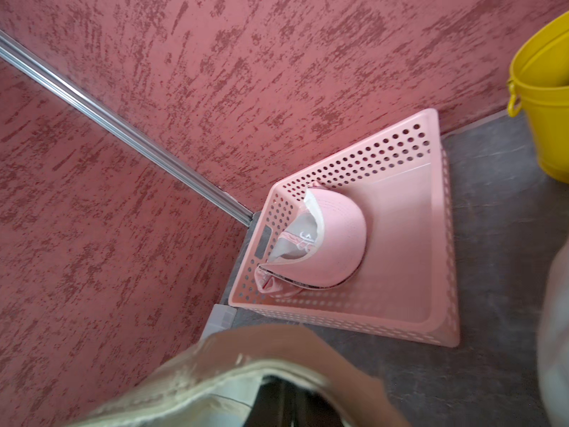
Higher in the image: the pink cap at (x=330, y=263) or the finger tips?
the pink cap at (x=330, y=263)
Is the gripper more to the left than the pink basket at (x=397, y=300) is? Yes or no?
yes
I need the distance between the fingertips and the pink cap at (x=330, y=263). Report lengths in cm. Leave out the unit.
29.2
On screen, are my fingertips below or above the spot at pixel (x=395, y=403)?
above
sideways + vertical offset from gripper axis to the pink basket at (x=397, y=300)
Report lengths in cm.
right by 12.9, down by 13.5
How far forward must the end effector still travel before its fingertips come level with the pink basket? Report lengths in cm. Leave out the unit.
15.3
